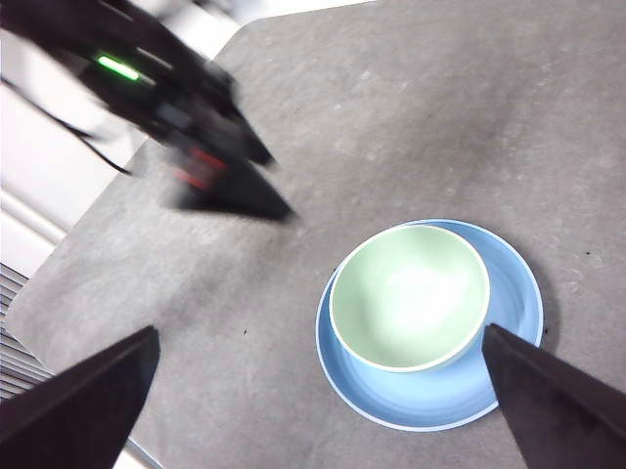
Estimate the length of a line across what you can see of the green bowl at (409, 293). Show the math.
Physical size: about 13.1 cm
Edges: (331, 298), (488, 298)
Size in pixels = 488 - 331 = 157 px
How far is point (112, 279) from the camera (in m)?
0.644
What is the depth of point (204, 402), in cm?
45.7
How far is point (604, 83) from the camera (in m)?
0.471
